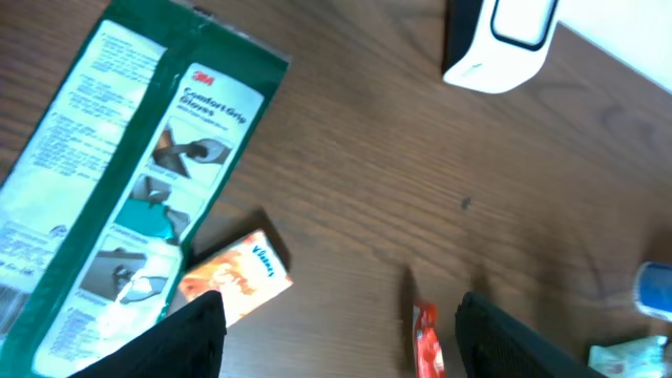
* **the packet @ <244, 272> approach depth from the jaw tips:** 13.4 centimetres.
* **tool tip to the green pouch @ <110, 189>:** 21.8 centimetres.
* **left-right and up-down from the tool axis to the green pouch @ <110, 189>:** 16.0 centimetres left; 3.3 centimetres down.
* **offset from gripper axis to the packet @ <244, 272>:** 7.1 centimetres left; 9.9 centimetres down.
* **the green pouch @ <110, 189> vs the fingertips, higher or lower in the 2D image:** Higher.
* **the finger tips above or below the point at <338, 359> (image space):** Above.
